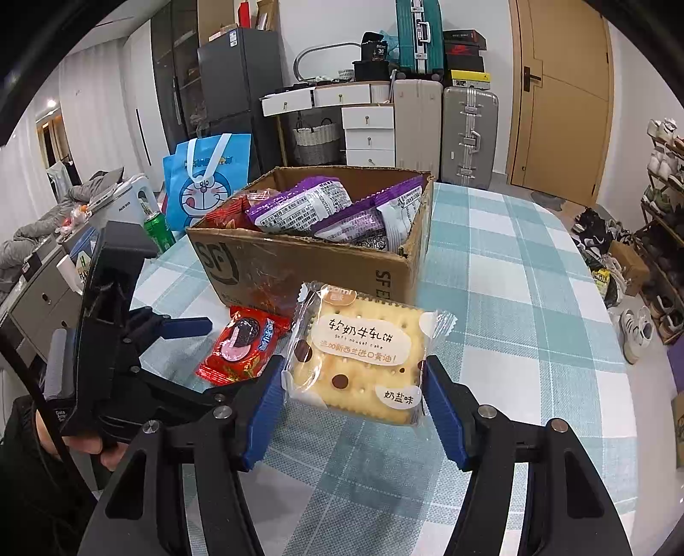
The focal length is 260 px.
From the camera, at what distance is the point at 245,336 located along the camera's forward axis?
217mm

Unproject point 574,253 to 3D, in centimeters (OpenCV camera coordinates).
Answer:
(38.2, -7.5, 33.5)

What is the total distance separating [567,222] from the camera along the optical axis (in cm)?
148.4

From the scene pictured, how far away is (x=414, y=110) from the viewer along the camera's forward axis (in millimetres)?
1451

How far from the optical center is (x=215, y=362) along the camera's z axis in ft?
0.678

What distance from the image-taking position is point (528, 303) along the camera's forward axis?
26.6 cm

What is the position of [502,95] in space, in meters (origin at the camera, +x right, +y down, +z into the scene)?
(1.217, -1.664, 1.435)

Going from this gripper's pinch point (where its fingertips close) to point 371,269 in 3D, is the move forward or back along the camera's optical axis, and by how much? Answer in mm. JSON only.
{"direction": "forward", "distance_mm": 33}

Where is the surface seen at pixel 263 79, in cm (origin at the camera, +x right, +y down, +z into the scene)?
(-82.2, -193.8, 164.1)

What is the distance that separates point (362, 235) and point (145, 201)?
0.788m

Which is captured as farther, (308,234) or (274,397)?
(308,234)

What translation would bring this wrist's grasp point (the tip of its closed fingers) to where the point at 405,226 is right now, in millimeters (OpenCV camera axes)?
(32, -83, 39)

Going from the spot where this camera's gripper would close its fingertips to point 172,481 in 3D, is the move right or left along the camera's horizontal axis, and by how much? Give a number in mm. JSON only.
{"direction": "left", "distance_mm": 56}

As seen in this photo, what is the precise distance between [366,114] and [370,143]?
9.57 inches

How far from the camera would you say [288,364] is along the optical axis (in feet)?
0.382

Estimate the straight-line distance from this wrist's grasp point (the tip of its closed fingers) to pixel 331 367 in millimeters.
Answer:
21

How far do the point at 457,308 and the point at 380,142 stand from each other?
1.864 meters

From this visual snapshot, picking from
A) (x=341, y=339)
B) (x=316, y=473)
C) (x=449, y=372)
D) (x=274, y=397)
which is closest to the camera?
(x=274, y=397)

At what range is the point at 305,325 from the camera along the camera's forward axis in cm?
12.4

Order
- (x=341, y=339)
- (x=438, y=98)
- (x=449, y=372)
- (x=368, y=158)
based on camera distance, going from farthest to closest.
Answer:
1. (x=368, y=158)
2. (x=438, y=98)
3. (x=449, y=372)
4. (x=341, y=339)

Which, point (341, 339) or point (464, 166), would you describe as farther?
point (464, 166)

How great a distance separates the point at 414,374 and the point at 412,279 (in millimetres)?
75

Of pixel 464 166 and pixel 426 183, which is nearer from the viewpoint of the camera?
pixel 426 183

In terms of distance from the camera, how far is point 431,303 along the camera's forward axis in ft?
0.915

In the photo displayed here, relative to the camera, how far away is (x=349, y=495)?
0.147 meters

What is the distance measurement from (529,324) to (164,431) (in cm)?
31.4

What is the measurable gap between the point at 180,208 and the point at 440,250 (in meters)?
0.698
